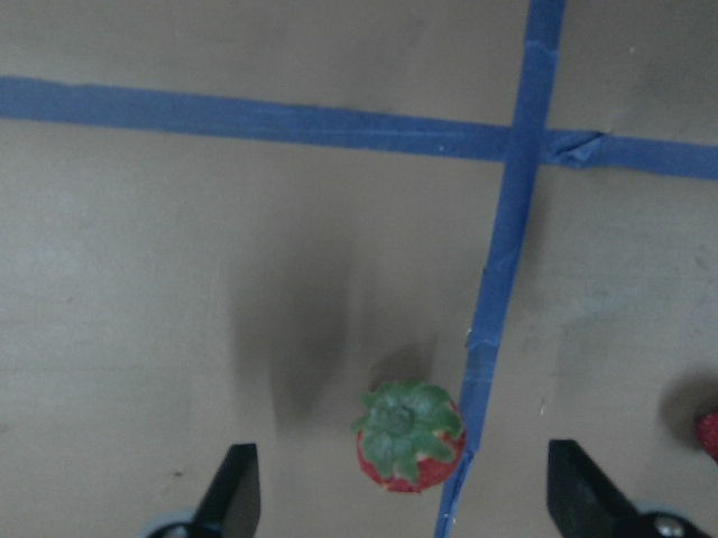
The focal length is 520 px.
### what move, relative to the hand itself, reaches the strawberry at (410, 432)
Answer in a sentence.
Go 0.2 centimetres to the right, 1.5 centimetres up and 1.6 centimetres back.

